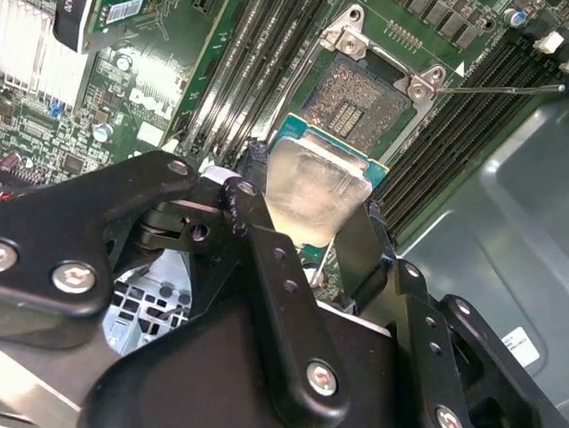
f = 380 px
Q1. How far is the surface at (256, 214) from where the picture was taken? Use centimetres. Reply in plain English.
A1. The surface at (256, 214) has a depth from the camera of 10.4 centimetres.

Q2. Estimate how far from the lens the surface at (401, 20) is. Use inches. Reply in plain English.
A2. The surface at (401, 20) lies at roughly 7.5 inches from the camera.

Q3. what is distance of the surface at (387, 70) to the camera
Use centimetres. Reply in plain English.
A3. The estimated depth of the surface at (387, 70) from the camera is 20.3 centimetres.

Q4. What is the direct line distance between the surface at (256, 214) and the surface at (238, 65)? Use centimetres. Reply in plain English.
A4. The distance separating the surface at (256, 214) and the surface at (238, 65) is roughly 12.7 centimetres.

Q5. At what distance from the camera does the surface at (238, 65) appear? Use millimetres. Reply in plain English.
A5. The camera sees the surface at (238, 65) at a depth of 202 millimetres.

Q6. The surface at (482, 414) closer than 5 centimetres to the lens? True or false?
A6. False.

